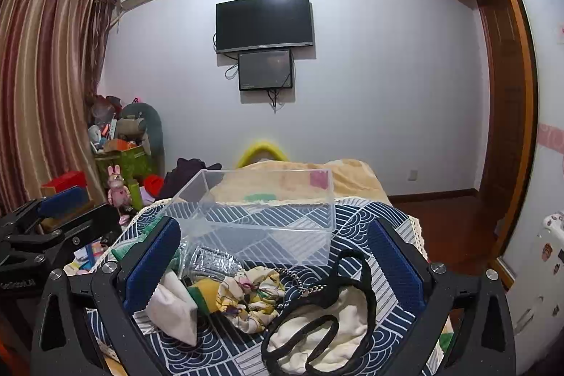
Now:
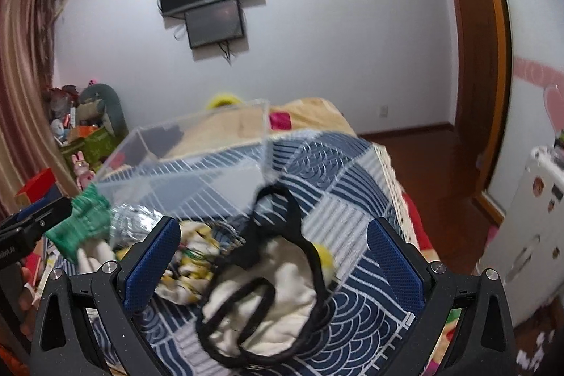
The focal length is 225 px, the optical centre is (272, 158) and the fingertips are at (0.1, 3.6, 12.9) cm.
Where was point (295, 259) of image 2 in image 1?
[357, 303]
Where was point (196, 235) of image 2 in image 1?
[268, 279]
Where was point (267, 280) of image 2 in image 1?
[335, 317]
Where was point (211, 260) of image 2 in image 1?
[277, 300]
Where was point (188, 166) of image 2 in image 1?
[248, 214]
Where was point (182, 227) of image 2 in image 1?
[257, 270]
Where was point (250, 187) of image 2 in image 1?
[310, 243]
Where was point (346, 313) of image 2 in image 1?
[382, 345]
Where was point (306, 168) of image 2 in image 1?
[357, 233]
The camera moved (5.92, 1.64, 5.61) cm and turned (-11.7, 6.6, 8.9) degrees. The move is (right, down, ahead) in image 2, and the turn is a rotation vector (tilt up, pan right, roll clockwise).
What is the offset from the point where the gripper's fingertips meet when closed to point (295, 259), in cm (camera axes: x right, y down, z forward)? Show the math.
Match in image 1: (357, 303)
Lens distortion: too large to triangulate
Estimated depth ≈ 14.5 cm
Right of the camera ≈ 1.6 cm
Down from the camera ≈ 7.0 cm
Offset = (right, down, depth) - fingertips = (1.6, 7.0, 14.5) - (0.1, 3.6, 12.9) = (1.5, 3.4, 1.6) cm
Between the fingers? no
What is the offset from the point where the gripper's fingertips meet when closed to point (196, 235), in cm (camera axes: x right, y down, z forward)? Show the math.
Match in image 1: (268, 279)
Lens distortion: too large to triangulate
Estimated depth ≈ 20.2 cm
Right of the camera ≈ -7.4 cm
Down from the camera ≈ 7.6 cm
Offset = (right, down, depth) - fingertips = (-7.4, 7.6, 20.2) - (0.1, 3.6, 12.9) = (-7.5, 4.0, 7.3) cm
Between the fingers? no
